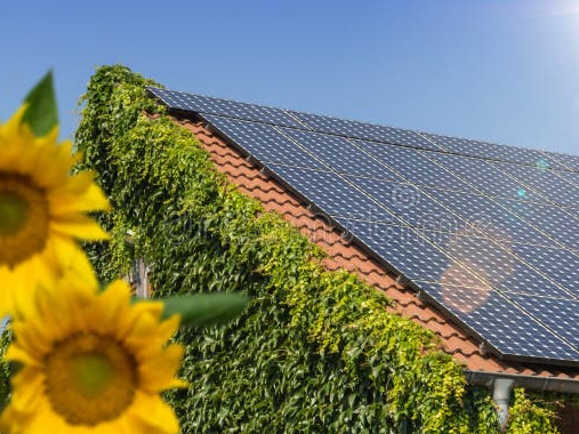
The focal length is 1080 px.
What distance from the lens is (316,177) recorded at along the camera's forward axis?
487 inches

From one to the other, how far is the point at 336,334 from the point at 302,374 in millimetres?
679

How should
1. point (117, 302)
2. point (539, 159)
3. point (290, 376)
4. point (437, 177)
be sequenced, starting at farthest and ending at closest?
point (539, 159) > point (437, 177) > point (290, 376) > point (117, 302)

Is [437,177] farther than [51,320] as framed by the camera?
Yes

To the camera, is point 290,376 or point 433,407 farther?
point 290,376

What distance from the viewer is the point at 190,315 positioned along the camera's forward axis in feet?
4.66

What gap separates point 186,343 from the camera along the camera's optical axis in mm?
11977

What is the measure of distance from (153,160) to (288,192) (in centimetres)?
196

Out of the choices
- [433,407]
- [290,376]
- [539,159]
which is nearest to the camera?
[433,407]

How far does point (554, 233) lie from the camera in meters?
12.5

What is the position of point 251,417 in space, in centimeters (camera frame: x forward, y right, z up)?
(1097, -38, -202)

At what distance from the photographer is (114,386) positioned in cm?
134

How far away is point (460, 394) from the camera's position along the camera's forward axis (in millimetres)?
8792

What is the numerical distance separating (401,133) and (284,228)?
5235 millimetres

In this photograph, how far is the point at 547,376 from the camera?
916 centimetres

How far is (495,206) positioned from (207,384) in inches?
162

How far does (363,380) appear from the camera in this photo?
31.8ft

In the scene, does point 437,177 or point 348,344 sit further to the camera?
point 437,177

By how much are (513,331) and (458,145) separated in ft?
22.0

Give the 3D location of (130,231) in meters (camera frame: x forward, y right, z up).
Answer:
(13.59, -1.97, -0.18)

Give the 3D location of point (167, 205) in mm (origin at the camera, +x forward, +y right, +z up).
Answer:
(12868, -1441, 142)

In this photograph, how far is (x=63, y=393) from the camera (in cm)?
133

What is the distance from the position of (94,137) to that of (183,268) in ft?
11.0
